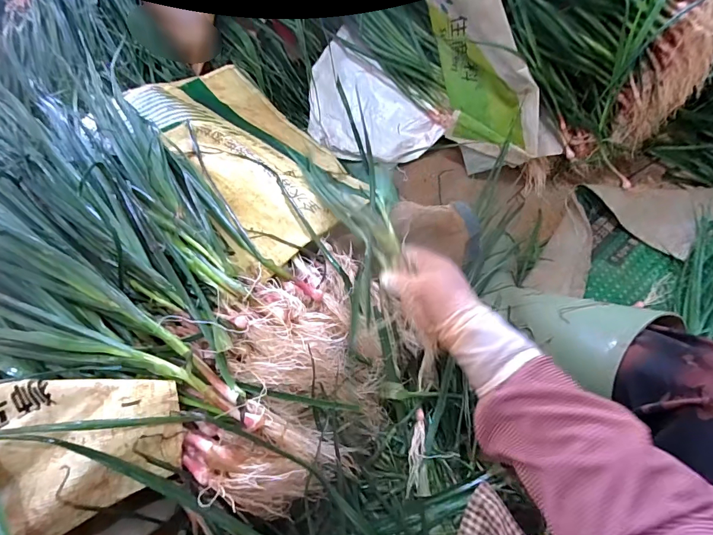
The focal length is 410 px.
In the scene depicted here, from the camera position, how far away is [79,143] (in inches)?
20.34

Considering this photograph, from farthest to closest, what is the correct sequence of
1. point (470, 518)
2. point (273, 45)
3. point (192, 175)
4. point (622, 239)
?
point (273, 45) > point (622, 239) > point (192, 175) > point (470, 518)

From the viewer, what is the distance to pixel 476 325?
1.083 ft

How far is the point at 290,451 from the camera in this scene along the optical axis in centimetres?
37.9

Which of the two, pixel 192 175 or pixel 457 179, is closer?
pixel 192 175

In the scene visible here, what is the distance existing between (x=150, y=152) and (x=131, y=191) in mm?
64

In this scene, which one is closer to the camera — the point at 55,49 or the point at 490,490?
the point at 490,490

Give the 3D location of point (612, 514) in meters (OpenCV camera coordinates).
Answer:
(0.157, 0.151, 0.251)

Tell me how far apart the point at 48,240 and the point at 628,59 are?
0.819 m

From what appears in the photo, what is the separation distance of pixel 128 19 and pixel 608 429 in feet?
3.115

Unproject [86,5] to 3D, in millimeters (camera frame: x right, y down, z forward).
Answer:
(-496, -482, 752)

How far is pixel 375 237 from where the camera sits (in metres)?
0.442

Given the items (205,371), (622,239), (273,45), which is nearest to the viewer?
(205,371)

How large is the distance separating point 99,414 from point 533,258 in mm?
650

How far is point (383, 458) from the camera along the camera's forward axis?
518 millimetres

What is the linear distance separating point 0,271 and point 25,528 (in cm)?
23.7

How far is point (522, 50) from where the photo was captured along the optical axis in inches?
25.08

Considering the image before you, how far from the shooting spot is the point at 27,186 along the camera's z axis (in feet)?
1.527

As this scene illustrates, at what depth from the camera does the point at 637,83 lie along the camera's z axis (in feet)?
2.131

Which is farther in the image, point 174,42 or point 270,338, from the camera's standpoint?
point 174,42

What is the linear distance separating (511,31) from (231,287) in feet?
1.857

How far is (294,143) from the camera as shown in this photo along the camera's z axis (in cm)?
72.8

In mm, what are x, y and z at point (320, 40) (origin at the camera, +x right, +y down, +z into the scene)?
(-72, -451, 810)
